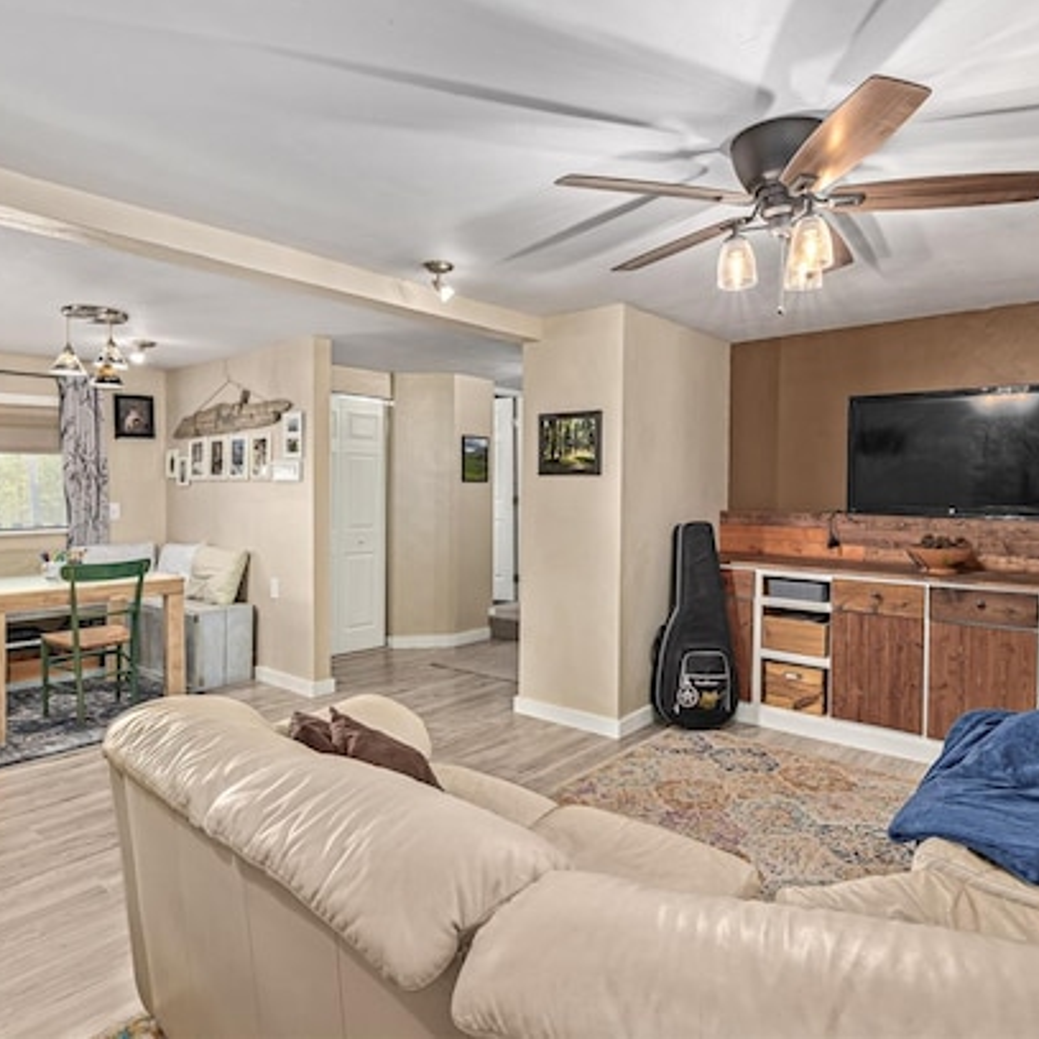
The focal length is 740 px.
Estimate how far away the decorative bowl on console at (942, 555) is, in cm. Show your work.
Edge pixels: (907, 553), (976, 553)
Actual size ≈ 36.3 cm
Size in the image = 976 − 907 = 69 px
Distance = focal length × actual size / size in the image = 740 × 36.3 / 69 = 389.3 cm
